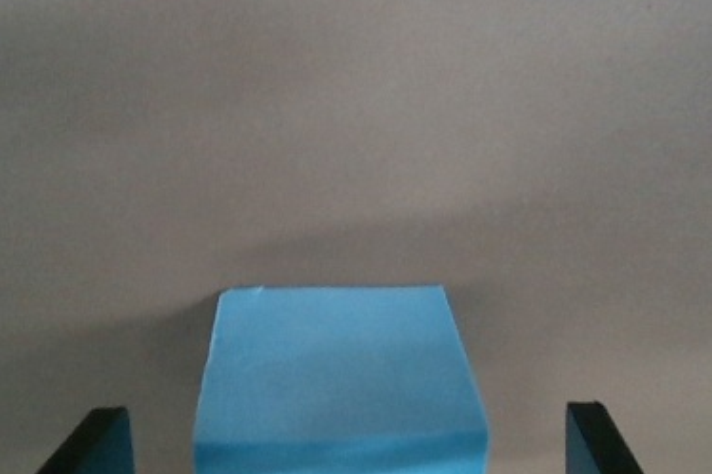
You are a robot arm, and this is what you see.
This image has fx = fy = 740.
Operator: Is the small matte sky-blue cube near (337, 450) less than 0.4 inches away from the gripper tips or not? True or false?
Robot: false
